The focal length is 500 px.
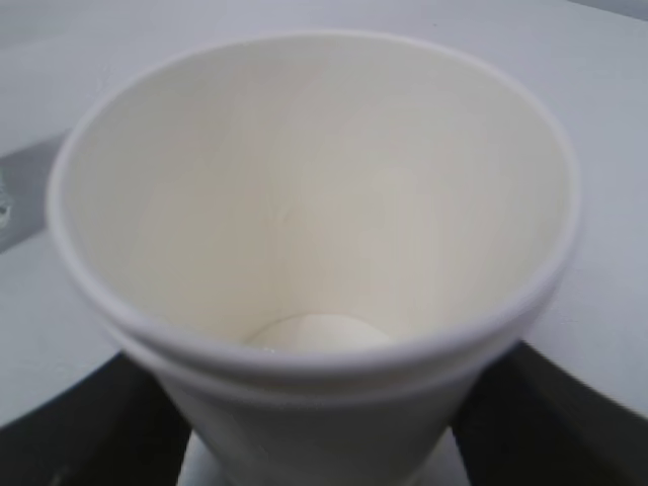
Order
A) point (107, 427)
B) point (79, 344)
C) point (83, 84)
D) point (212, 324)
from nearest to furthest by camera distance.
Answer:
1. point (107, 427)
2. point (212, 324)
3. point (79, 344)
4. point (83, 84)

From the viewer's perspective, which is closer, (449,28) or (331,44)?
(331,44)

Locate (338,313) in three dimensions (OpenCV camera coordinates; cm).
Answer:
(0.4, 2.8, 15.5)

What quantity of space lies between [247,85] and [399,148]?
3.6cm

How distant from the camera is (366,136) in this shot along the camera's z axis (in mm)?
114

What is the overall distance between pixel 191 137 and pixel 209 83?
0.011 metres

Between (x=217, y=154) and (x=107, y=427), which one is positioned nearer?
(x=107, y=427)

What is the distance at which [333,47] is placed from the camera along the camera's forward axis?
104 mm

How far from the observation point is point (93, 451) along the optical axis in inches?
2.56

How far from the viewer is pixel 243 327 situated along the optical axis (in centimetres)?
14.4

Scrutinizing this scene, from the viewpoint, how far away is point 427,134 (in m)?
0.107

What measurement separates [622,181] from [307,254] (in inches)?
5.91

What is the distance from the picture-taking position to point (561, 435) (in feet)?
0.232

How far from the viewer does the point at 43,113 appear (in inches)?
10.19

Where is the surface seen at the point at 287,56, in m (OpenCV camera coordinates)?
(-0.008, -0.035, 0.105)

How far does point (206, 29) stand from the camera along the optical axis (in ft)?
1.095

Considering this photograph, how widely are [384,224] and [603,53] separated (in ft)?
0.818

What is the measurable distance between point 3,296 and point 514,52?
289 millimetres

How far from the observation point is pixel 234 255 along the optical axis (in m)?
0.127

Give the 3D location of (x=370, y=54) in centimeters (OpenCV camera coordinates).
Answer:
(0.9, -3.5, 10.4)

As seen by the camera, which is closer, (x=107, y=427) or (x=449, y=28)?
(x=107, y=427)

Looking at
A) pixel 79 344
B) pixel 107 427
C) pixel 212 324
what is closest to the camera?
pixel 107 427

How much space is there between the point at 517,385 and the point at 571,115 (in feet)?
0.676
